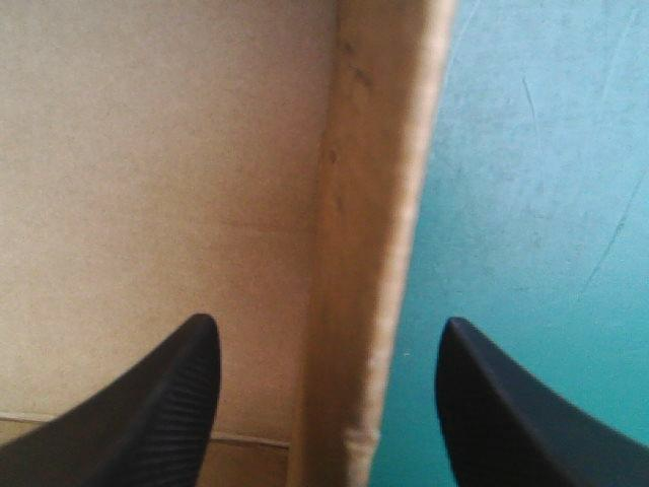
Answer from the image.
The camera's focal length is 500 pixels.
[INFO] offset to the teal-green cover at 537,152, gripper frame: Right: 6.6 cm, up: 3.7 cm, forward: 5.2 cm.
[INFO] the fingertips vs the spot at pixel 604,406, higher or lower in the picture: Higher.
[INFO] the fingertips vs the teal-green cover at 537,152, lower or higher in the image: Lower.
